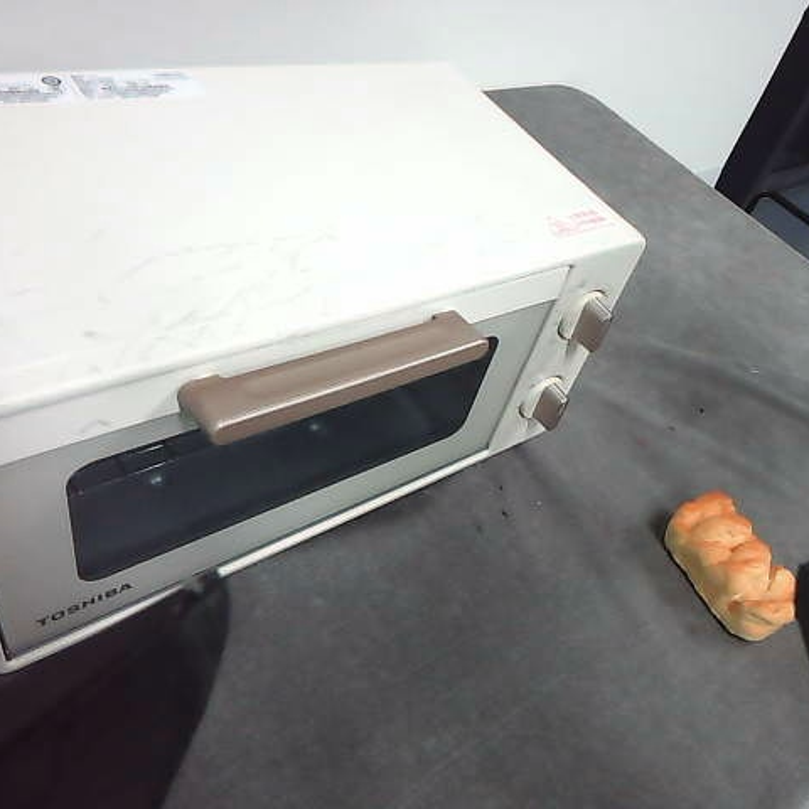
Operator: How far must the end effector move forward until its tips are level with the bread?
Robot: 13.3 inches
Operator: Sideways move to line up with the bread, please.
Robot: right by 5.7 inches
